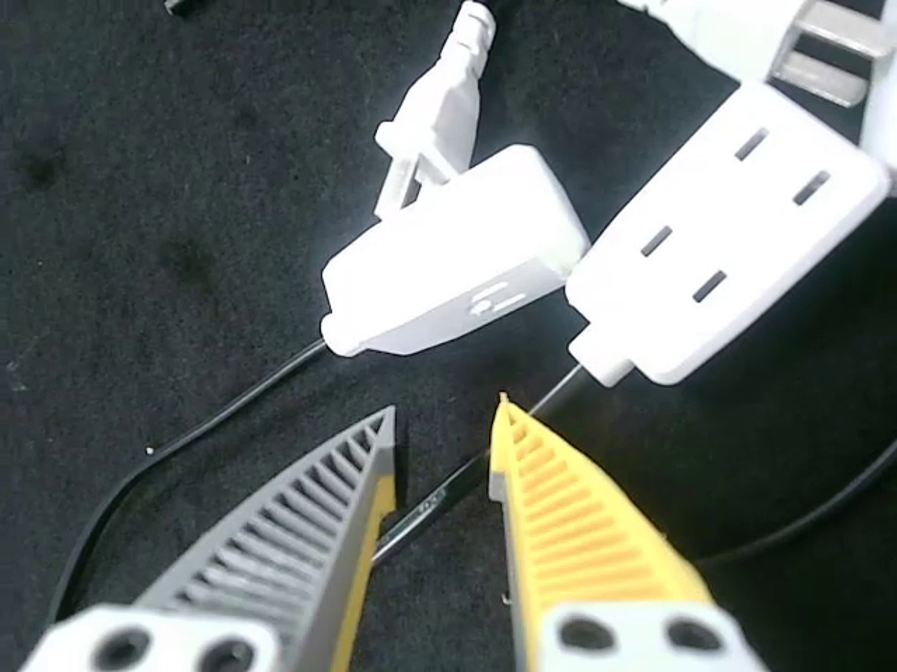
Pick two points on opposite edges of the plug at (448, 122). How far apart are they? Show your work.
Actual span ~ 1.8 cm
Endpoints: (407, 94), (474, 140)
Apparent span = sqrt((474 - 407)**2 + (140 - 94)**2) = 81 px
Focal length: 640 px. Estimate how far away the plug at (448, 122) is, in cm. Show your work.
Distance from the camera = focal length * actual span / apparent span = 640 * 1.8 / 81 = 14.2 cm
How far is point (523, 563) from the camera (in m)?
0.090
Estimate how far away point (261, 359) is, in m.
0.161
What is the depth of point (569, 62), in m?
0.141
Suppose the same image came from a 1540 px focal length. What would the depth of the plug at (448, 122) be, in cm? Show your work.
Distance from the camera = focal length * actual span / apparent span = 1540 * 1.8 / 81 = 34.2 cm
